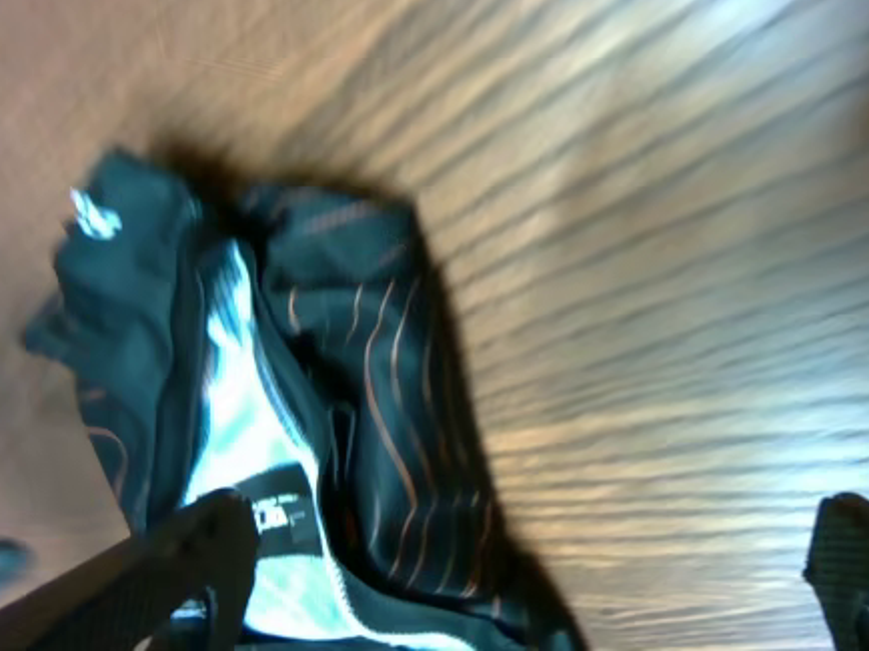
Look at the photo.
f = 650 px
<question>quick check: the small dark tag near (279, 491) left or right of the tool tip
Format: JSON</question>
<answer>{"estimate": "left"}</answer>
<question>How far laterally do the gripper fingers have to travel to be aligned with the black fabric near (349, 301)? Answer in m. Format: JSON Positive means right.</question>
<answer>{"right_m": -0.052}</answer>
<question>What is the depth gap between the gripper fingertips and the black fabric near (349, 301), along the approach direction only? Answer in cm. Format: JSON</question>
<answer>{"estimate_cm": 9.4}</answer>
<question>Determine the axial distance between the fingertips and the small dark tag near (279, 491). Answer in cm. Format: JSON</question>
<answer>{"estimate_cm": 9.1}</answer>
